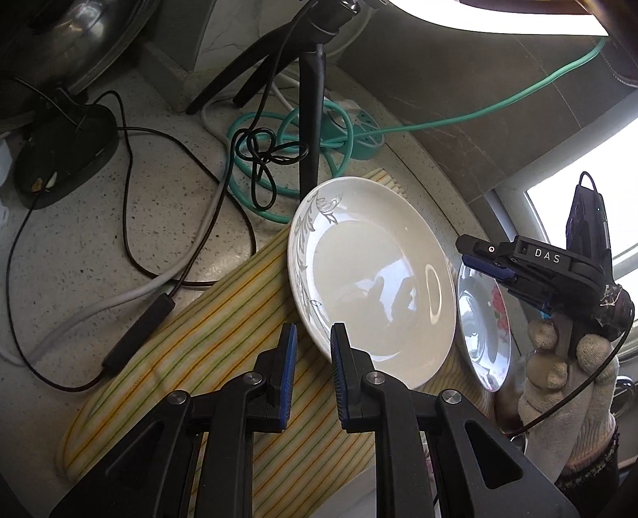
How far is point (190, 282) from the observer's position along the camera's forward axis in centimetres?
16.5

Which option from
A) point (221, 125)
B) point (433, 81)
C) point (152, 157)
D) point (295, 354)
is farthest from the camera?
point (433, 81)

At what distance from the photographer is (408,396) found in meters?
0.064

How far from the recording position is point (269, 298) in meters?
0.162

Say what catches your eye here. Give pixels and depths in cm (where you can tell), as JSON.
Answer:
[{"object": "black tripod", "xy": [311, 118], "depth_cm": 16.8}, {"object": "white plate", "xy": [375, 280], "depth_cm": 20.7}, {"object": "striped cloth", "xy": [189, 361], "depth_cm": 12.4}, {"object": "speckled table", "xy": [96, 240]}]

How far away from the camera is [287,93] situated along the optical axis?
32.3 centimetres

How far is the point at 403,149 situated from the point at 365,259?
29.1cm

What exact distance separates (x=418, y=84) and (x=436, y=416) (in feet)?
1.460

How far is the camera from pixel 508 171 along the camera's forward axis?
309mm

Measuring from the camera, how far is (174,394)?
0.193ft

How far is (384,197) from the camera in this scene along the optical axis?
226 mm

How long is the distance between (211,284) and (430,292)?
19.3cm

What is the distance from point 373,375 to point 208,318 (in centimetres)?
10.6

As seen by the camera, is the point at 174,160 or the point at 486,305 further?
the point at 486,305

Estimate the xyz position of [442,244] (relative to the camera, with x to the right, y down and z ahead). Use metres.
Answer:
(0.203, -0.026, 0.376)

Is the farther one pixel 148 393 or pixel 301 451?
pixel 301 451

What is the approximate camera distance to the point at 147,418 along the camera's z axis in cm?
4.6

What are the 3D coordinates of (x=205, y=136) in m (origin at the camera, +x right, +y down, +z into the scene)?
(-0.120, -0.132, 0.224)
